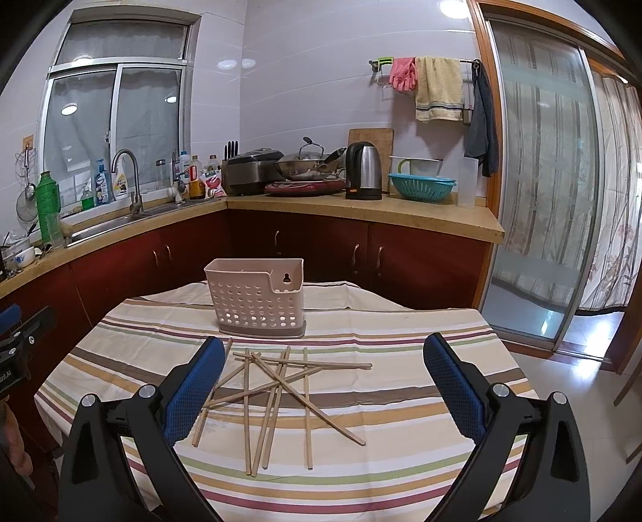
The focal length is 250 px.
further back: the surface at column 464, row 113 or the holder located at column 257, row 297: The surface at column 464, row 113
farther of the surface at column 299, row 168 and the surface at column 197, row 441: The surface at column 299, row 168
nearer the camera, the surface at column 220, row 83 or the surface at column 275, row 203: The surface at column 275, row 203
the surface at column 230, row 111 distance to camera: 150.0 cm
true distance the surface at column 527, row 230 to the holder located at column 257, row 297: 144.6 cm
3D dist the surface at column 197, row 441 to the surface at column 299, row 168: 106.3 cm
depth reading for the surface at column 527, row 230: 103.3 cm
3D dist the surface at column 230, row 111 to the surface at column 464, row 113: 159.0 cm
